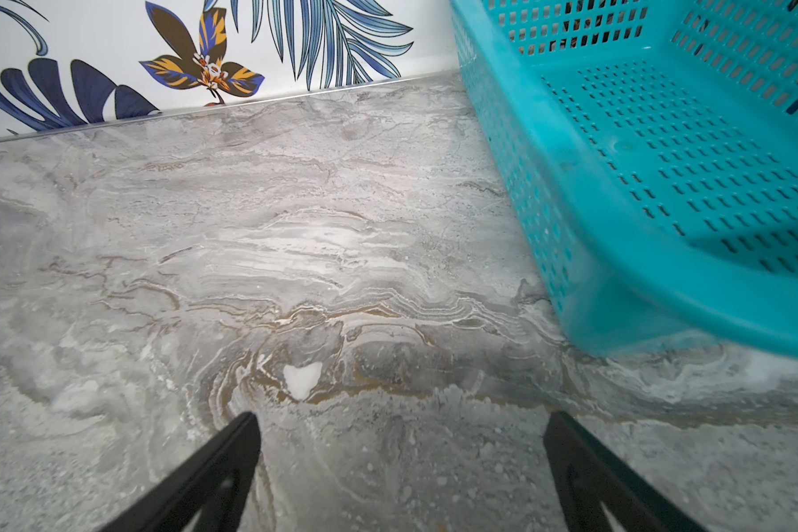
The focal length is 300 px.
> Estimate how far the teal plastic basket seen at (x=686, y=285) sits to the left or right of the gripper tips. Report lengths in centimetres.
4.8 cm right
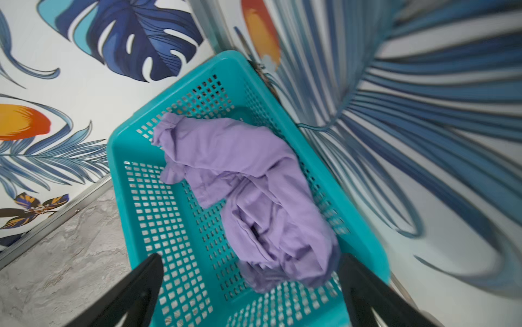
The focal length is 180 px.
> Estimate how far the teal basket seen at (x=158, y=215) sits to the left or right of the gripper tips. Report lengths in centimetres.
15.1 cm left
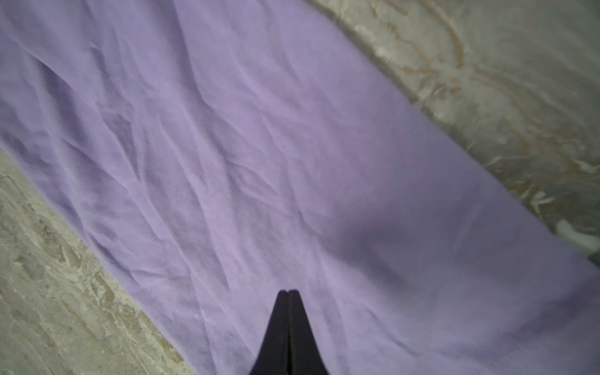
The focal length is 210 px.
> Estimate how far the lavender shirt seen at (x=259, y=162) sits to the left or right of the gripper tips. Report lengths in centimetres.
2.1 cm left
